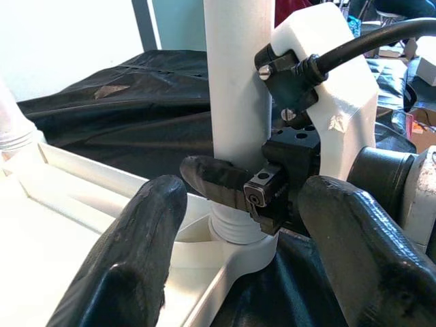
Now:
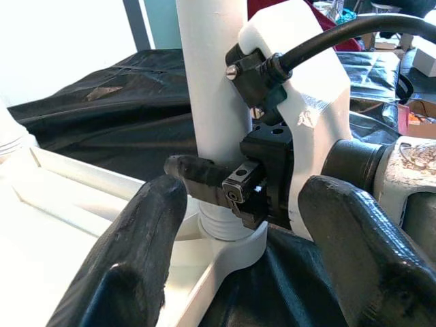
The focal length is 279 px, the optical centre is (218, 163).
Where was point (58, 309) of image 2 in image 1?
on the gripper
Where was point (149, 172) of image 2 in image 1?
[156, 172]
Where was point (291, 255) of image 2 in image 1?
[301, 260]
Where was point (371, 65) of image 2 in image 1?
[379, 72]
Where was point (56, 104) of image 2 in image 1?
[63, 101]
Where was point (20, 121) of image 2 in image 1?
[28, 116]
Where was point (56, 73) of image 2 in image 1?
[63, 70]
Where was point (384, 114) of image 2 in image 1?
[393, 121]
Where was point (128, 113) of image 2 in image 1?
[136, 112]
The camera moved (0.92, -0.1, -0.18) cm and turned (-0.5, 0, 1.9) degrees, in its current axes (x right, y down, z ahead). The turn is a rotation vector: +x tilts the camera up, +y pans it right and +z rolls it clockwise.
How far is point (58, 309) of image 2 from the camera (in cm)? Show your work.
In image 1: it moves with the camera, so can't triangulate
Depth by eye ≈ 5.6 cm
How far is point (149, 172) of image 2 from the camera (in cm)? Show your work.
In image 1: (156, 172)
Lens distortion: small
With the camera's turn undone = (156, 172) rotated by (0.5, 0, -1.9) degrees = (156, 172)
Disparity in x = 156 - 149 = 7 px, too small to triangulate
Depth by eye ≈ 30.6 cm
